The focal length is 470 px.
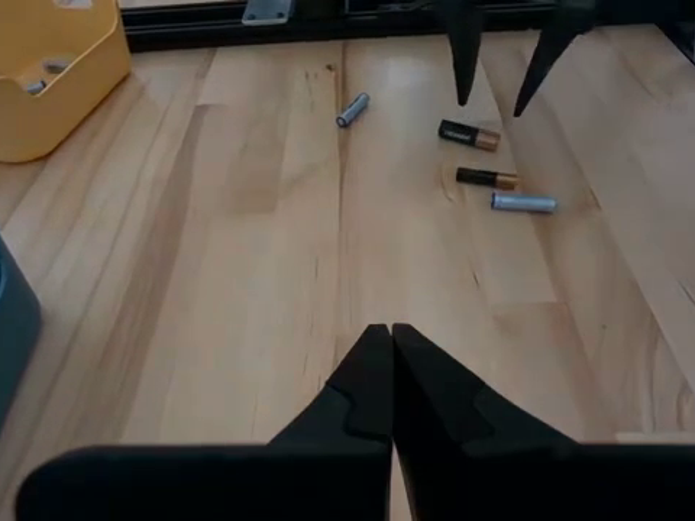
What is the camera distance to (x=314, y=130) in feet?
1.328

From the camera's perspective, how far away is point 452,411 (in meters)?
0.065

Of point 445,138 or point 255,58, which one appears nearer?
point 445,138

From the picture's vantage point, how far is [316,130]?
0.405 metres

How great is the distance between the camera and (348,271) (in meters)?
0.305

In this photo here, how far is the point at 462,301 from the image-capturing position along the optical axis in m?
0.285

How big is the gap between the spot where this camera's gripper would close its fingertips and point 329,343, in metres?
0.165

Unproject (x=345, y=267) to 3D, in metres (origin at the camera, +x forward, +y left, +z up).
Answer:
(0.306, 0.002, -0.004)

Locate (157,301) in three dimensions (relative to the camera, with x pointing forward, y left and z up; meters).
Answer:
(0.297, 0.121, -0.026)

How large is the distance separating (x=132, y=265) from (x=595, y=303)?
29.8 cm

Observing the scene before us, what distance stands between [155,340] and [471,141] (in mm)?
277

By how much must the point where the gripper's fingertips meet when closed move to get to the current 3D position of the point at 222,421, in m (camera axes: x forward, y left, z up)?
(0.135, 0.075, -0.065)

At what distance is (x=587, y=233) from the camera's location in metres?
0.314

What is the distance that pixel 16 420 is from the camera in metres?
0.250

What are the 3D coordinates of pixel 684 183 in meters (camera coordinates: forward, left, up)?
(0.341, -0.245, 0.056)

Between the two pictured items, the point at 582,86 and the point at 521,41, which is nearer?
the point at 582,86

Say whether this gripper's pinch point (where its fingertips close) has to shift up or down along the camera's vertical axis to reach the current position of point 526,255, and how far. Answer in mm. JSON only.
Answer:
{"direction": "up", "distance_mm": 23}

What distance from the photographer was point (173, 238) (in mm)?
331

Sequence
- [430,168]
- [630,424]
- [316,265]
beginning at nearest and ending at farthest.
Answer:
[630,424] → [316,265] → [430,168]

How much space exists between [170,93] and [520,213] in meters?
0.348

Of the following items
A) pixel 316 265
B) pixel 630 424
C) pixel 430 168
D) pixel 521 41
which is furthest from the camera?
pixel 521 41

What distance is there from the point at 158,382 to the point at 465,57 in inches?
12.46

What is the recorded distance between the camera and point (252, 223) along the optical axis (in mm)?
337

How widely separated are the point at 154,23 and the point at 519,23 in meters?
0.406

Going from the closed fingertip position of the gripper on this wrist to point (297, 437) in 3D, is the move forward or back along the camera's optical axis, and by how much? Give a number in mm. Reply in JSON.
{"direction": "back", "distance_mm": 51}

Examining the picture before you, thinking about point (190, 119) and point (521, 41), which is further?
point (521, 41)

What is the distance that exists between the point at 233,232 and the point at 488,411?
288 mm
